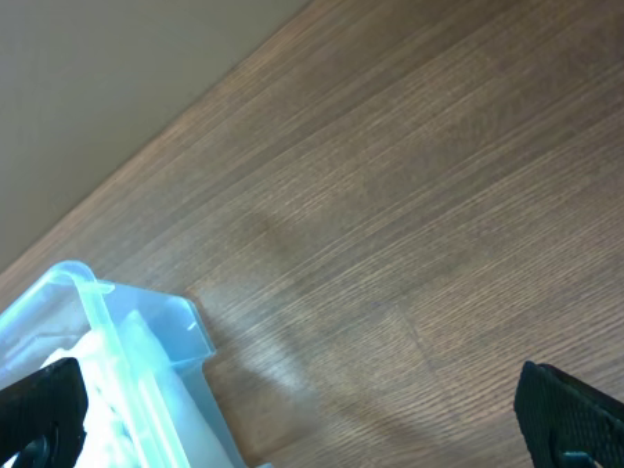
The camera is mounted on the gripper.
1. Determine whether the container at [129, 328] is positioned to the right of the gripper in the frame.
nope
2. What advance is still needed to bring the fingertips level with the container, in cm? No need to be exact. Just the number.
18
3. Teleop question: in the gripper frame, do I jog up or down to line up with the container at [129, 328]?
down
